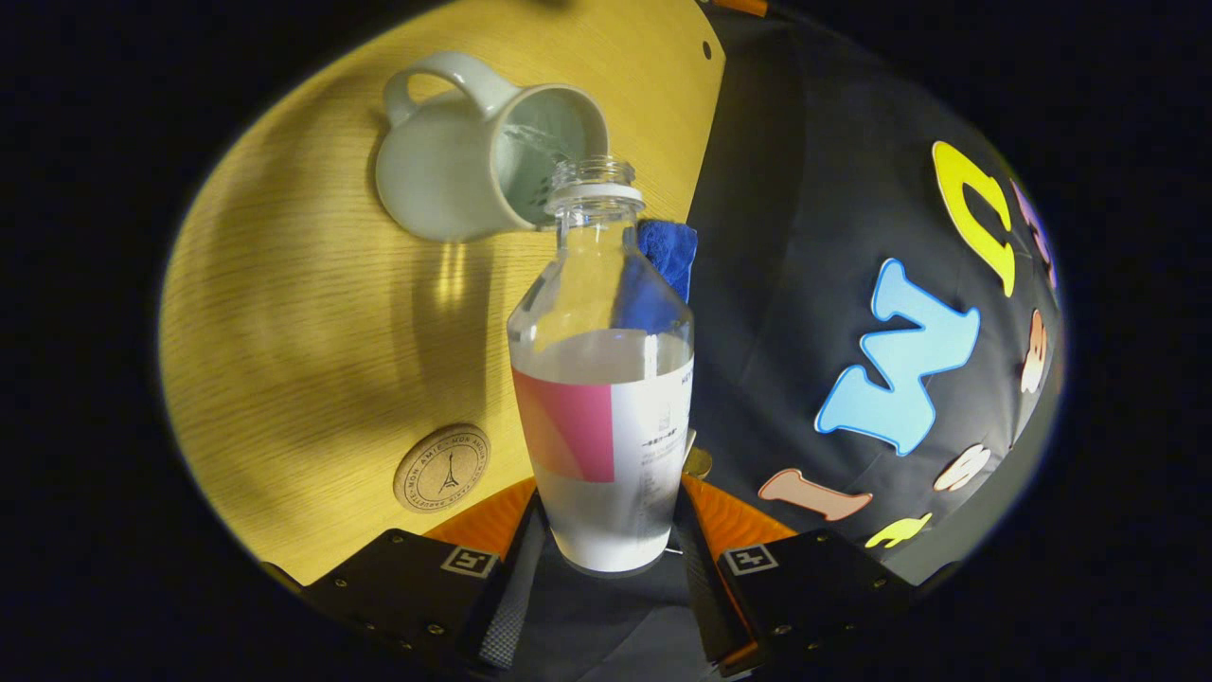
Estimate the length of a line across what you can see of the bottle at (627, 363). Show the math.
True size ~ 4.9 cm
Edge pixels: (513, 377), (692, 356)
Size in pixels = sqrt((692 - 513)**2 + (377 - 356)**2) = 180 px
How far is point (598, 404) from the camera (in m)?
0.072
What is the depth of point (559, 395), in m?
0.073
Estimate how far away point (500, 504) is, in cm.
10.1
